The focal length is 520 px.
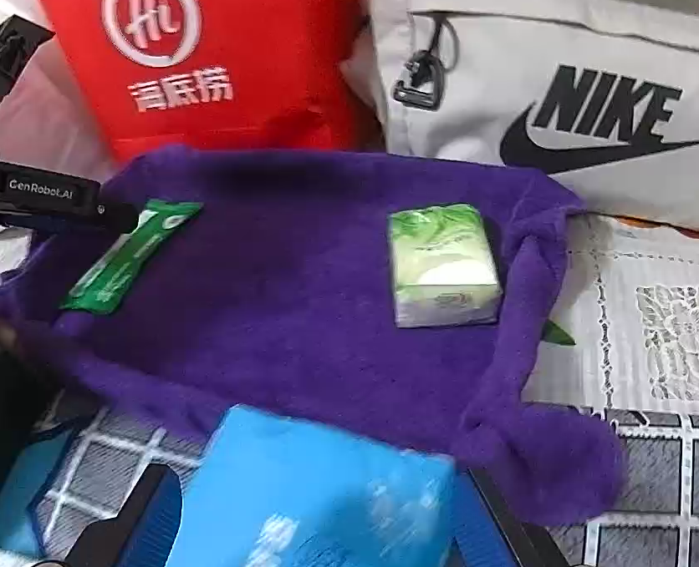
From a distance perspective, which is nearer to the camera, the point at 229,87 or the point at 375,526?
the point at 375,526

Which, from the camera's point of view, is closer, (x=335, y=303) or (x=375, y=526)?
(x=375, y=526)

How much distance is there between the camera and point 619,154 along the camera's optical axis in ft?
0.931

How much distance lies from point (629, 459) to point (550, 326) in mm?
90

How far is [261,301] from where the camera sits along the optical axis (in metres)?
0.304

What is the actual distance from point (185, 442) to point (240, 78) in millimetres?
251

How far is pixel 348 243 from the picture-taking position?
33.0 cm

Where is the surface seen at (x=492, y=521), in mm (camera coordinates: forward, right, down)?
(89, 28, 45)

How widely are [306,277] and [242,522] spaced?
0.181 metres

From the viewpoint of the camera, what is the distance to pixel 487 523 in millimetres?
91

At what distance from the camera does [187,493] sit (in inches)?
6.44

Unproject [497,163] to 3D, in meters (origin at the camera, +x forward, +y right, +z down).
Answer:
(0.320, 0.096, -0.079)

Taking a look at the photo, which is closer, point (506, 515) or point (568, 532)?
point (506, 515)

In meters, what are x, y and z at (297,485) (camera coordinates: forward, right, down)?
(0.156, -0.017, 0.065)

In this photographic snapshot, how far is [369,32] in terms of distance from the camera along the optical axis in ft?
1.192

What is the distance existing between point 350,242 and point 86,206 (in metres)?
0.164

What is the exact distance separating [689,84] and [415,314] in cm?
22.7

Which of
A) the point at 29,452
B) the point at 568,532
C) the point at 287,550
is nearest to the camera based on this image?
the point at 287,550

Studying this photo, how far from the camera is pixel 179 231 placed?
375 millimetres

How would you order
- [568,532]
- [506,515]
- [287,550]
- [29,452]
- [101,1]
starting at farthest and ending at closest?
1. [101,1]
2. [29,452]
3. [568,532]
4. [287,550]
5. [506,515]

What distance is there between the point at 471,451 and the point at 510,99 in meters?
0.214

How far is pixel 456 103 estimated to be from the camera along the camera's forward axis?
0.309 meters

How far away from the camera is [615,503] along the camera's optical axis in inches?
7.12
